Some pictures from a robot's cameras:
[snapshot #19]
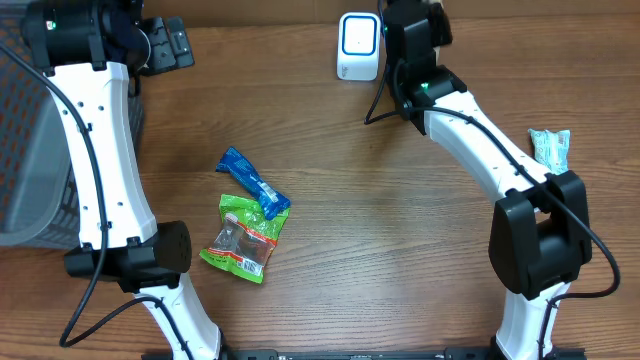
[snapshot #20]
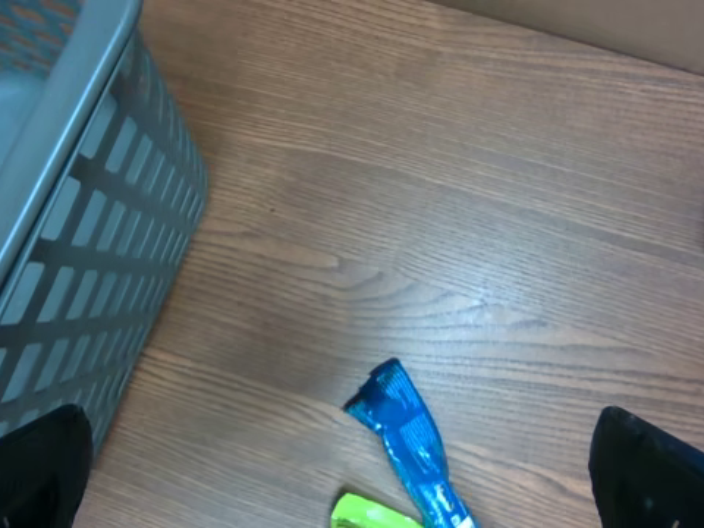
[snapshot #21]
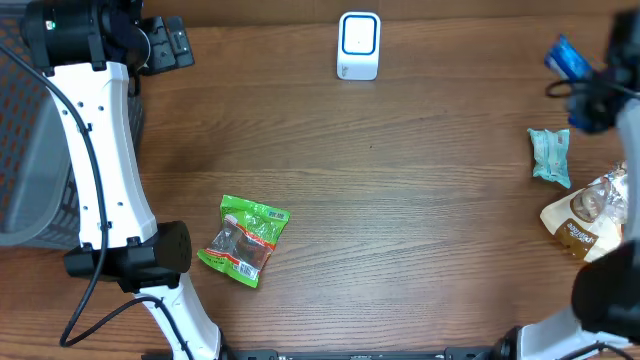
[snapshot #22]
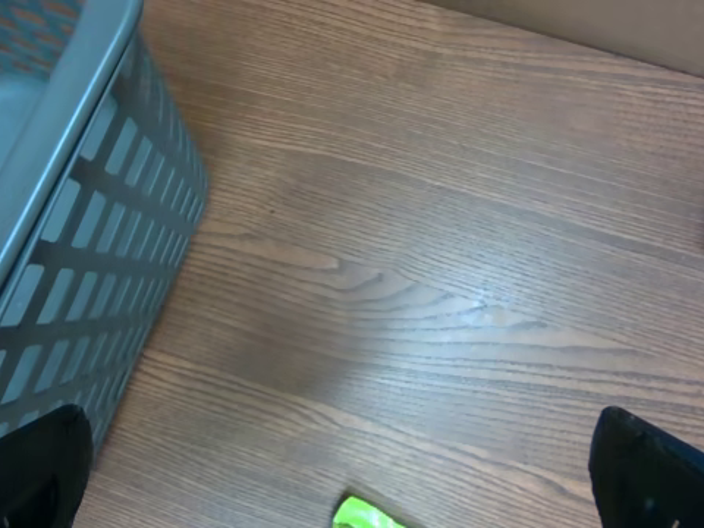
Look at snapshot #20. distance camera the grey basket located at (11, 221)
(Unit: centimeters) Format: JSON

{"answer_cm": 14.5}

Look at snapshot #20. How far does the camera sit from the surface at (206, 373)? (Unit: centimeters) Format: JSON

{"answer_cm": 40.9}

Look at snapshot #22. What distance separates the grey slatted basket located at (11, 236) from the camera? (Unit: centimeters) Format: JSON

{"answer_cm": 14.4}

